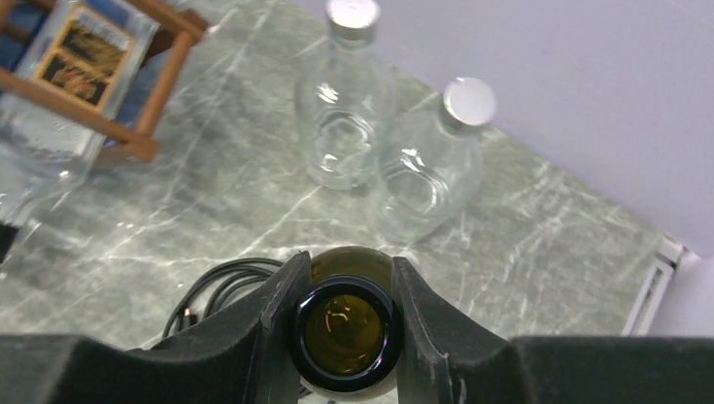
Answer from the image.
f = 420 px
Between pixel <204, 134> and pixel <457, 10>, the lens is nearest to pixel <457, 10>.
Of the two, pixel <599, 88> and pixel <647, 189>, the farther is pixel <647, 189>.
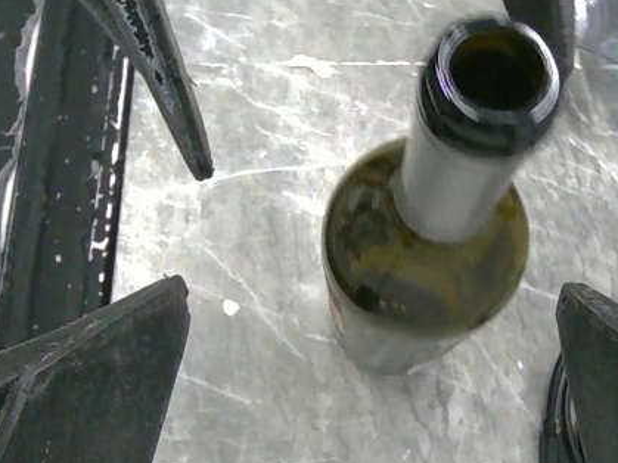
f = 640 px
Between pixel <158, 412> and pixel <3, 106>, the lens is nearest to pixel <158, 412>.
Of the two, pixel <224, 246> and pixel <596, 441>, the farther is pixel <224, 246>.
